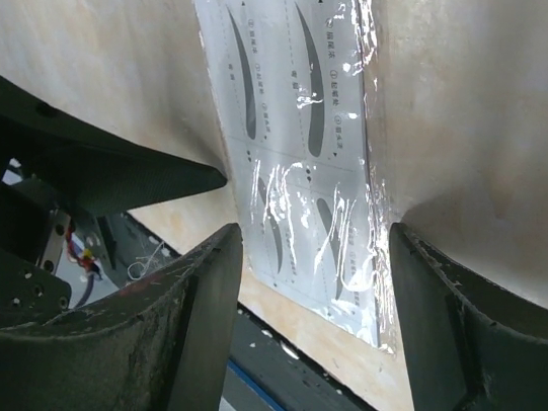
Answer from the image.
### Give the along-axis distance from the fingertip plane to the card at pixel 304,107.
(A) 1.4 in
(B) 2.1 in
A

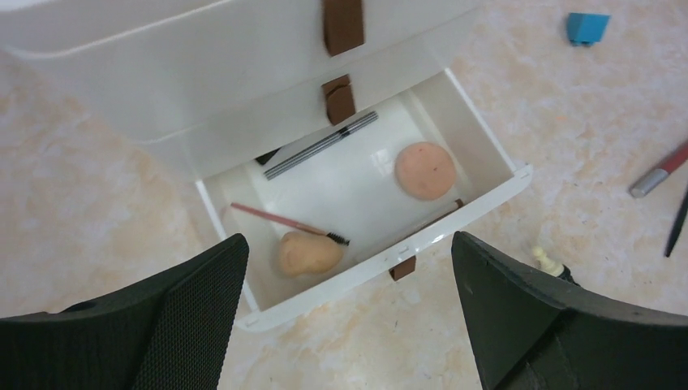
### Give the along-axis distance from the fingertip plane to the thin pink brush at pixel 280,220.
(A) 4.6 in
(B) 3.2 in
A

